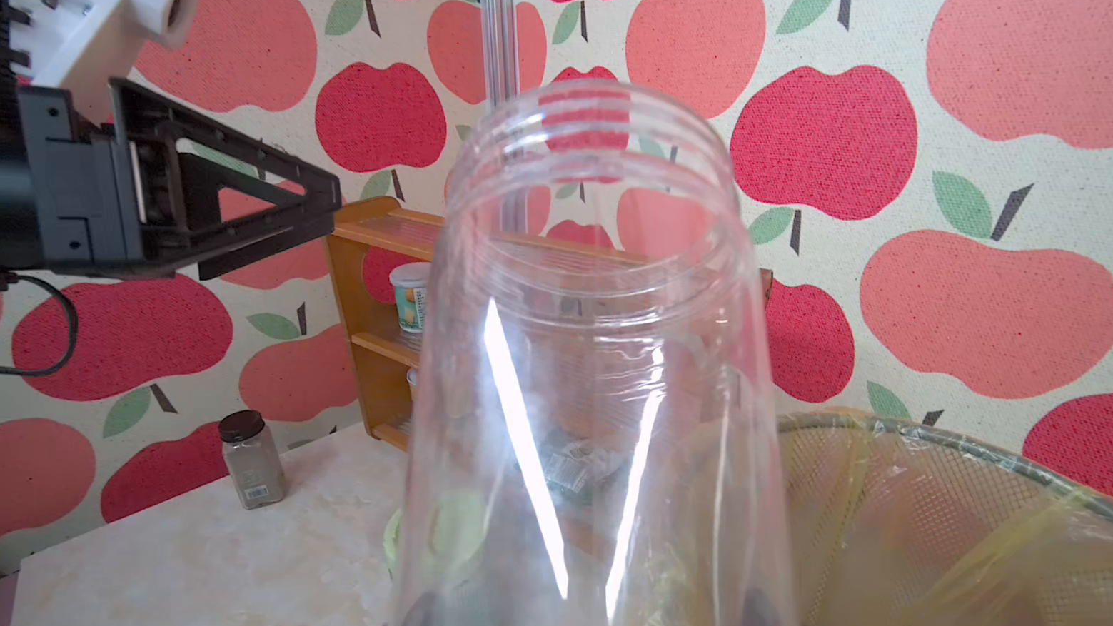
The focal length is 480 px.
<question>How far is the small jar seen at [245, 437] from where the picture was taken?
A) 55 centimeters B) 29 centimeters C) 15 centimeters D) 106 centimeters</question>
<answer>A</answer>
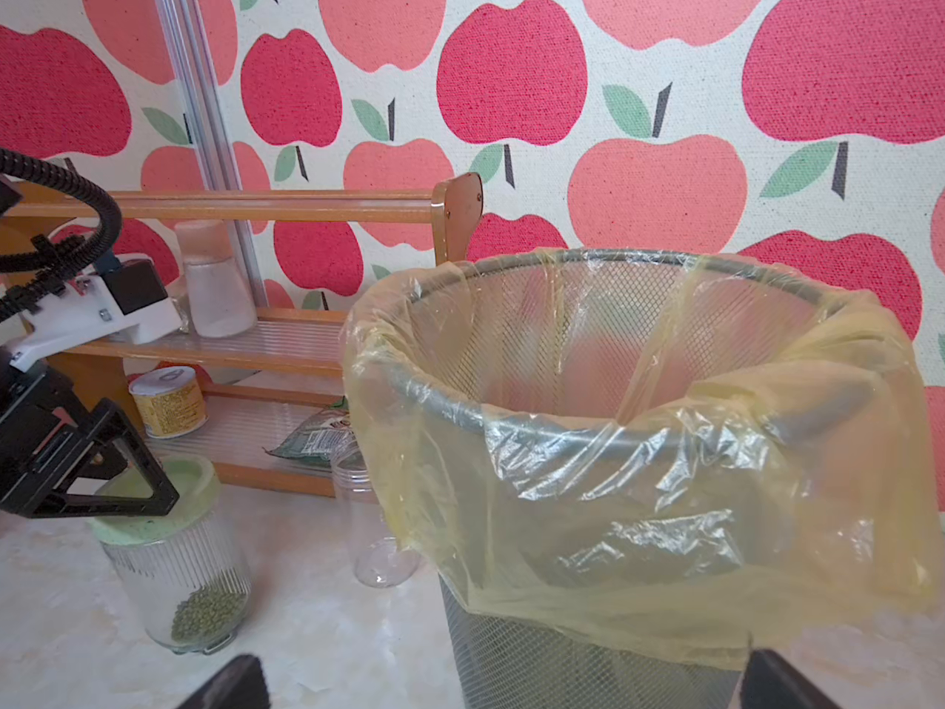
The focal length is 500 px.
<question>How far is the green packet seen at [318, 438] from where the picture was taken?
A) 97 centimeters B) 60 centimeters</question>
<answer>B</answer>
